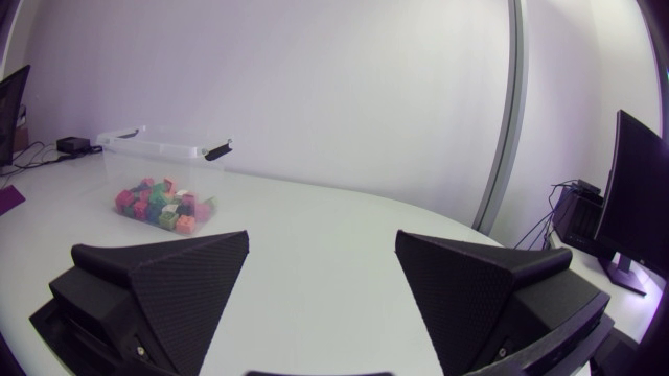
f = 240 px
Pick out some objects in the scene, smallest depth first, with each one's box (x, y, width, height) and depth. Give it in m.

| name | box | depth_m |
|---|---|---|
| clear plastic storage box | [97, 126, 134, 109] | 0.344 |
| colorful small cube | [163, 178, 13, 17] | 0.347 |
| colorful small cube | [176, 202, 18, 14] | 0.367 |
| colorful small cube | [133, 201, 15, 19] | 0.369 |
| colorful small cube | [146, 204, 16, 20] | 0.371 |
| colorful small cube | [159, 212, 20, 18] | 0.377 |
| colorful small cube | [176, 215, 19, 19] | 0.379 |
| colorful small cube | [194, 204, 17, 18] | 0.412 |

